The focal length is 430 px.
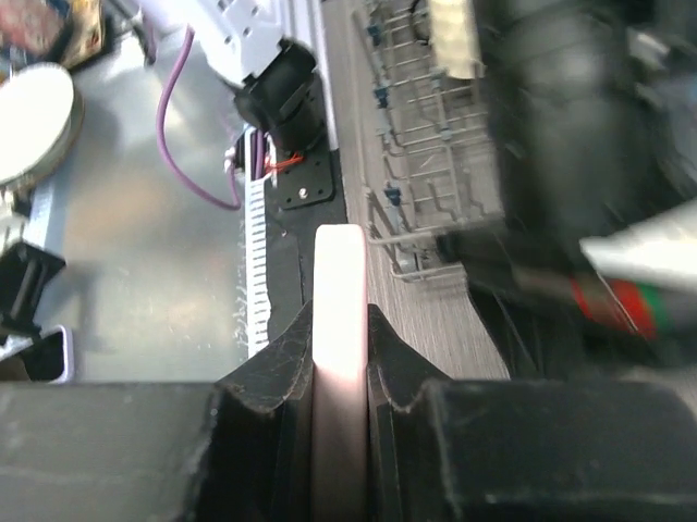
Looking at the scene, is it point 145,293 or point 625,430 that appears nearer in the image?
point 625,430

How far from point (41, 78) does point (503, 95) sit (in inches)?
31.90

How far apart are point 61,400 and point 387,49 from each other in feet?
1.779

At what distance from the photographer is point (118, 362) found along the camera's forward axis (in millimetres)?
510

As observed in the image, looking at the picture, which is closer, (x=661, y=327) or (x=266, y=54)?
(x=661, y=327)

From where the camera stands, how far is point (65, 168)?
0.673 m

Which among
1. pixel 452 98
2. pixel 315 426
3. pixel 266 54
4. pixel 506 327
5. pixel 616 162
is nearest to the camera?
pixel 315 426

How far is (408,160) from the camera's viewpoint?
1.562 ft

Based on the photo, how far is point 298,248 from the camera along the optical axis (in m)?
0.484

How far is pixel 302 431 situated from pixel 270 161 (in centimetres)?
50.0

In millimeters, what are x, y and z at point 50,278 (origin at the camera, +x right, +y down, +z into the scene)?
(-415, 26, 584)

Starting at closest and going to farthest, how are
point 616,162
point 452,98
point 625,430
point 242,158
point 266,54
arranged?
point 625,430
point 616,162
point 266,54
point 452,98
point 242,158

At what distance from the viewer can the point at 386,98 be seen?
0.380 m

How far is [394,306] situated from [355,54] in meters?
0.346

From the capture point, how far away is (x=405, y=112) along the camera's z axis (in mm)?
484

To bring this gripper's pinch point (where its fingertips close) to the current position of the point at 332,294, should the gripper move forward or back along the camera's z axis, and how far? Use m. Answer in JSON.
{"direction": "back", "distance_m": 0.054}

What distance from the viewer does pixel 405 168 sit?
1.561 ft

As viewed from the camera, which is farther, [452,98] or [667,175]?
[452,98]

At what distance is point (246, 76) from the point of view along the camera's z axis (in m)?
0.387

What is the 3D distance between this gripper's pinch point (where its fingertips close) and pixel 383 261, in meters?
0.302

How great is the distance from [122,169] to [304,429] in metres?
0.663

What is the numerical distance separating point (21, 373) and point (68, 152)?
13.42 inches

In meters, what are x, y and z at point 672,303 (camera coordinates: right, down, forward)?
(0.070, 0.009, 0.092)

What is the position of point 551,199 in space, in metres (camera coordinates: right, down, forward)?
(0.057, -0.017, 0.120)

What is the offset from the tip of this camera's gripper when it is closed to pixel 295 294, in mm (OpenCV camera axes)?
(-57, 19, 316)

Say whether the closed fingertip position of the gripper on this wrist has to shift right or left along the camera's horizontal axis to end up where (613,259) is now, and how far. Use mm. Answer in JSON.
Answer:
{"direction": "right", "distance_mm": 63}

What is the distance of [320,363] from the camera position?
9.2cm
